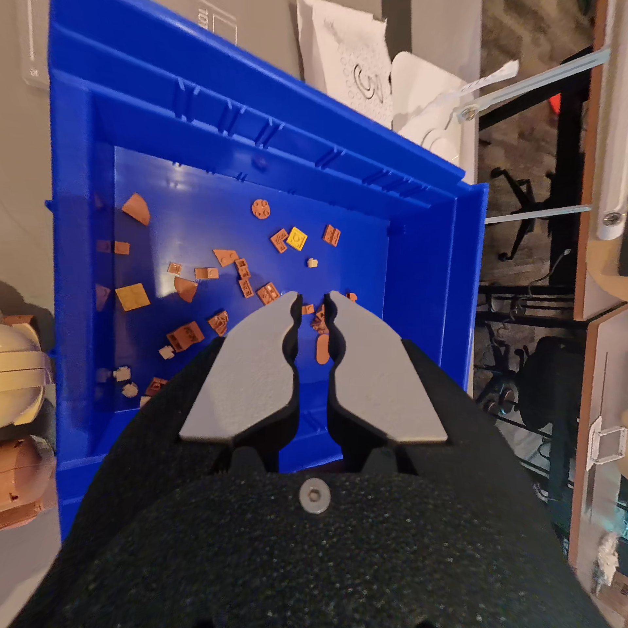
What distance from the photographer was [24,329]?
0.129 m

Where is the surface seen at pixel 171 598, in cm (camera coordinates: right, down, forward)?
(-2.1, 4.1, 3.8)

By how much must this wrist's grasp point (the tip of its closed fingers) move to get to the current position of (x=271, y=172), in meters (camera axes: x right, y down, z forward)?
(-0.033, -0.100, 0.061)

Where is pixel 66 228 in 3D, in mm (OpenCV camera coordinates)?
(-123, -43, 131)

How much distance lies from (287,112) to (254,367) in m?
0.144

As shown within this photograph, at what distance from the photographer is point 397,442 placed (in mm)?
63

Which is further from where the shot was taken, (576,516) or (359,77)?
(576,516)

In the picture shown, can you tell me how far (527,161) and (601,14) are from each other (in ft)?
4.662

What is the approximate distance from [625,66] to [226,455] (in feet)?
1.335

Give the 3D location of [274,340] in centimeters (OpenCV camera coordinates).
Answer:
(-1.4, 0.9, 9.3)

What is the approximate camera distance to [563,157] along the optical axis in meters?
1.213

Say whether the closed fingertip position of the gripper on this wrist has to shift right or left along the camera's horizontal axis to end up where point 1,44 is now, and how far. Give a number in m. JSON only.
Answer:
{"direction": "left", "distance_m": 0.174}

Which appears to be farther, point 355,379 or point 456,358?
point 456,358

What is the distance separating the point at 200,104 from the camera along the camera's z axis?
0.141 m

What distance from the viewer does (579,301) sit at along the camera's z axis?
1111mm

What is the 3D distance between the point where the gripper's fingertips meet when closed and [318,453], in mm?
103

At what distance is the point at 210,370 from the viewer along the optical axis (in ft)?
0.265

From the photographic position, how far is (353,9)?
26.0cm

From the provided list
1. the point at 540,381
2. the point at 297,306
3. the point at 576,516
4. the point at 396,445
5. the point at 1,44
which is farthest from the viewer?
the point at 540,381

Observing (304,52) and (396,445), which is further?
(304,52)

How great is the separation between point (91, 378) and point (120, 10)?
0.162 m

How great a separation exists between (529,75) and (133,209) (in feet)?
10.303

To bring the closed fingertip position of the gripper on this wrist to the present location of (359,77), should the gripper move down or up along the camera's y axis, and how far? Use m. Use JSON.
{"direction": "up", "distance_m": 0.203}

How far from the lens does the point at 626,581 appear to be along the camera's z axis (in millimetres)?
1532

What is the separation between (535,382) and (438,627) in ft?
6.555

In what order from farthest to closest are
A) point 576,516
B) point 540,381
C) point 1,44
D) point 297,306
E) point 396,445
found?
point 540,381 > point 576,516 > point 1,44 > point 297,306 > point 396,445

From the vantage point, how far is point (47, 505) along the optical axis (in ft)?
0.497
